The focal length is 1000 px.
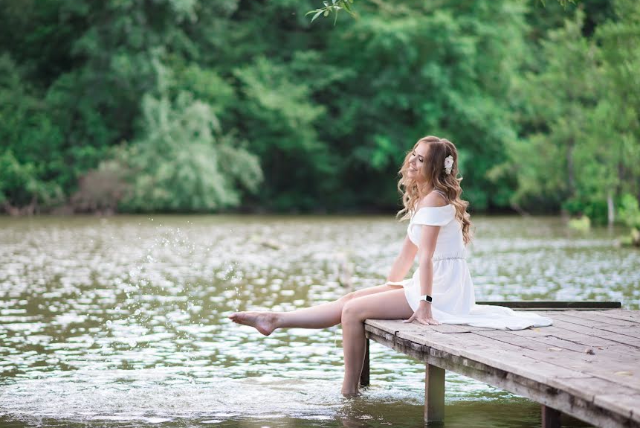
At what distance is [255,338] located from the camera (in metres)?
10.3

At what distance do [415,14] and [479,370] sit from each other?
44.1 meters

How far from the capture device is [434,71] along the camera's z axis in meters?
47.1

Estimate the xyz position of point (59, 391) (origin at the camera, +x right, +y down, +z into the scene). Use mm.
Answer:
(-1892, 1287, 7305)

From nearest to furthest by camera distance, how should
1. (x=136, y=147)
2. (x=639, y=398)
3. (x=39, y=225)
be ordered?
(x=639, y=398) → (x=39, y=225) → (x=136, y=147)

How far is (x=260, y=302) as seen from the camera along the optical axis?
42.8 ft

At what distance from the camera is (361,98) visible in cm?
5033

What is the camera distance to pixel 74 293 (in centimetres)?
1397

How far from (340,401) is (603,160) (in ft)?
99.6

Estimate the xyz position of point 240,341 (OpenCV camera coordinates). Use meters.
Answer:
(-0.80, 1.27, 10.06)

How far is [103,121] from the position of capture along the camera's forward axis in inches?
1763

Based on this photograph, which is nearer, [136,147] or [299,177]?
[136,147]

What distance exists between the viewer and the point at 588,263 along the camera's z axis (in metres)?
18.6

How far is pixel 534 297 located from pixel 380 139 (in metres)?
34.9

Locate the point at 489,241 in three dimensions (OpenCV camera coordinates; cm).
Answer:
(434, 70, 2569)

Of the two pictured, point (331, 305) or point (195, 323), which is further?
point (195, 323)

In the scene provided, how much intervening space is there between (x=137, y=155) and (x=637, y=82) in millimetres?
21160

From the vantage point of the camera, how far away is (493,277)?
16.3 meters

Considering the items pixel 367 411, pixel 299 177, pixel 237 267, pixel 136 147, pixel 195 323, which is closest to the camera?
pixel 367 411

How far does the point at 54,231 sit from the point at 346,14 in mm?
23927

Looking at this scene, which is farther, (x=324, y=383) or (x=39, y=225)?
(x=39, y=225)

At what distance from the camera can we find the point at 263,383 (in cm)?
774

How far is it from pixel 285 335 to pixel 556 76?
95.5 ft
